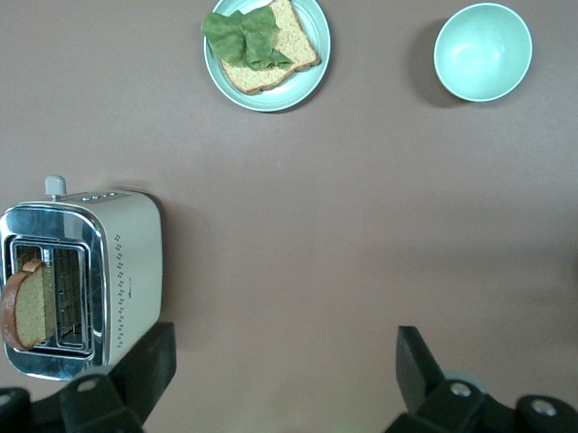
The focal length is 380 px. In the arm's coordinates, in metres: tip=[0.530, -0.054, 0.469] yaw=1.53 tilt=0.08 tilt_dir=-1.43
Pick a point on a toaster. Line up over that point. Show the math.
Toaster: at (84, 278)
Where the gripper would land: (326, 212)
Gap right in the picture: about -0.316 m
Gap up in the picture: about -0.065 m
Picture right, in the arm's axes = (cos(yaw), sin(yaw)) = (cos(1.53), sin(1.53)) = (0.041, 0.999)
Picture up, in the arm's axes = (-sin(yaw), cos(yaw)) = (-0.999, 0.041)
Move = gap right * picture right + gap up * picture up = -0.316 * (0.041, 0.999) + (-0.065) * (-0.999, 0.041) = (0.052, -0.318) m
Target = tip + move = (0.530, -0.054) + (0.052, -0.318) = (0.582, -0.372) m
Distance to move = sqrt(0.052^2 + (-0.318)^2) = 0.322 m
Lined up before moving (within 0.02 m)? 0.322 >= 0.02, so no
